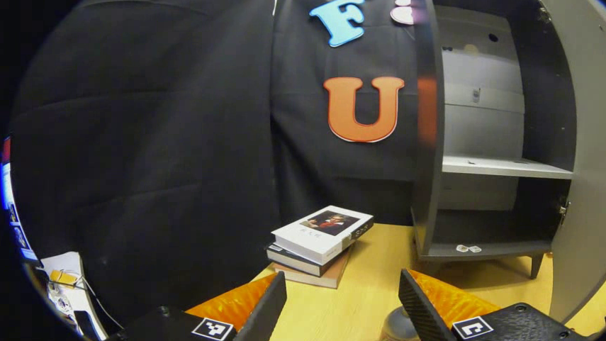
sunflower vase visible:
no
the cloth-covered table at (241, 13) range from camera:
no cloth-covered table in this image
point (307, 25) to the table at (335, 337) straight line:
126.4 centimeters
